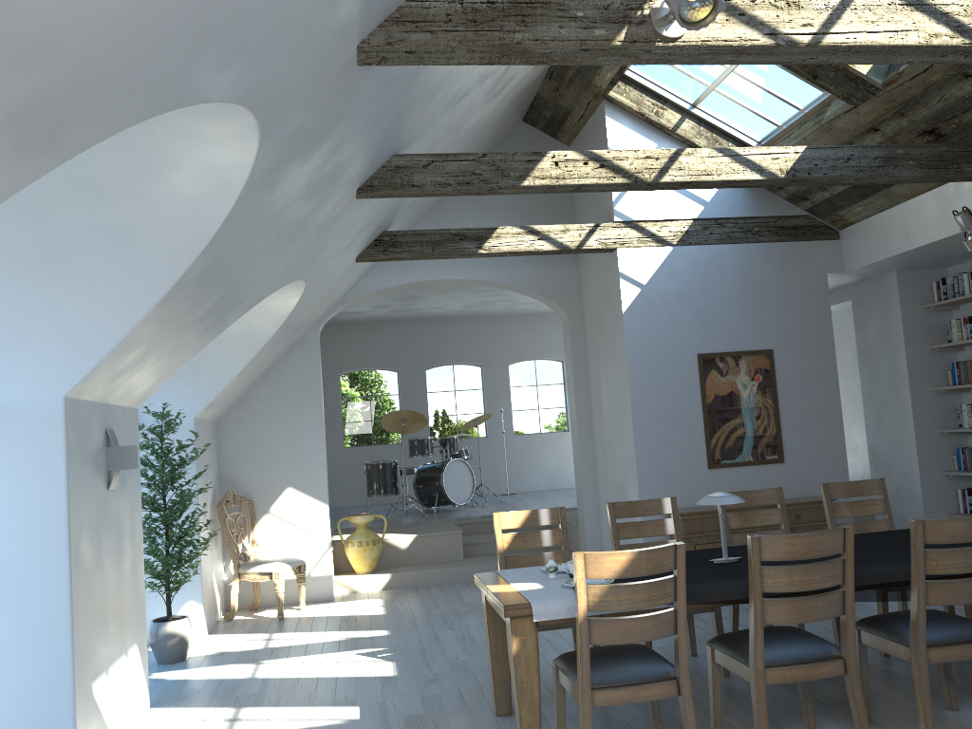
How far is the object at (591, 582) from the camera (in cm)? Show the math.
Edges: (563, 582), (613, 583)
Actual size ≈ 24.2 cm
Size in pixels = √((613 − 563)² + (583 − 582)²) = 50 px
Focal length ≈ 840 px
Depth = focal length × actual size / size in pixels = 840 × 24.2 / 50 = 406.6 cm
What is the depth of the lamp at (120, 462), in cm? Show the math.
Edges: (110, 428), (111, 490)
Actual size ≈ 33.2 cm
Size in pixels = √((111 − 110)² + (490 − 428)²) = 62 px
Depth = focal length × actual size / size in pixels = 840 × 33.2 / 62 = 449.8 cm
